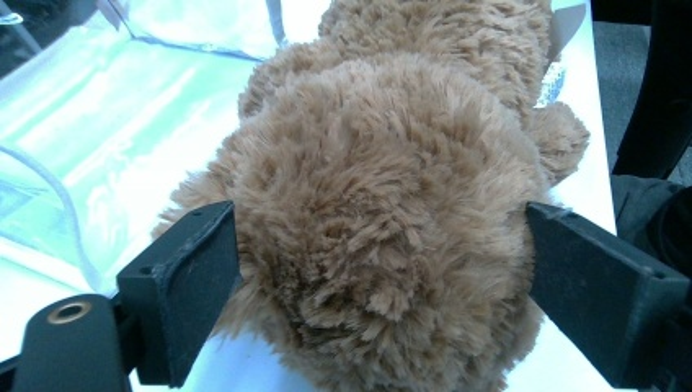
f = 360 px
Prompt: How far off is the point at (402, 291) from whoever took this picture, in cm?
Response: around 8.7 centimeters

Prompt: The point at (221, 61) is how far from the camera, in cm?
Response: around 34.2 centimeters

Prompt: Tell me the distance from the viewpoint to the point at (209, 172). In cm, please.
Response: around 10.2 centimeters

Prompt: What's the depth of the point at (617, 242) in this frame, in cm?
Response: around 6.9 centimeters

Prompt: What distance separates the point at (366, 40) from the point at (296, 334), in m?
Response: around 0.112 meters

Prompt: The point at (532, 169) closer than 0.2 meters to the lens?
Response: yep

